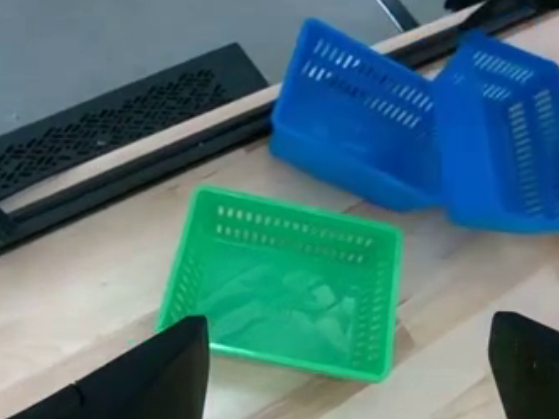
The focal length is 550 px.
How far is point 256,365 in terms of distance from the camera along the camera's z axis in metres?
0.400

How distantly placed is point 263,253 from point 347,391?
127 millimetres

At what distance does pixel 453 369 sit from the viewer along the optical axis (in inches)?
16.47

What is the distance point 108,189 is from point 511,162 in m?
0.331

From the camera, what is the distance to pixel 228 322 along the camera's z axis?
0.412m

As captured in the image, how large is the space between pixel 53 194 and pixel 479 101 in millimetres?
353

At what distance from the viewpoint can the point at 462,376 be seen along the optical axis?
41.6cm

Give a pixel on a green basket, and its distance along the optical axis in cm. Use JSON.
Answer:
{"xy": [287, 280], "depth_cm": 43.4}

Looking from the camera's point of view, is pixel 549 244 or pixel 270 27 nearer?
pixel 549 244

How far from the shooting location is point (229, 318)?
41.3 cm

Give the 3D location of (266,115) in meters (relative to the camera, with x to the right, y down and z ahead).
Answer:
(-0.011, -0.083, 0.493)

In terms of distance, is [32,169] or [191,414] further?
[32,169]

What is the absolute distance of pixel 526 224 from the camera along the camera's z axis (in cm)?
39.5

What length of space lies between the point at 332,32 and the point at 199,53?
50.08 inches

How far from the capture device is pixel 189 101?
0.802 m

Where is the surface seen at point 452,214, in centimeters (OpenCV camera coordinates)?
(13.7, 0.4, 42.9)

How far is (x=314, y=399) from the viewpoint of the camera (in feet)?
1.293

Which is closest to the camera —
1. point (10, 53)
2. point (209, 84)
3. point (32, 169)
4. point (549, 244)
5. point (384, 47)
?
point (549, 244)
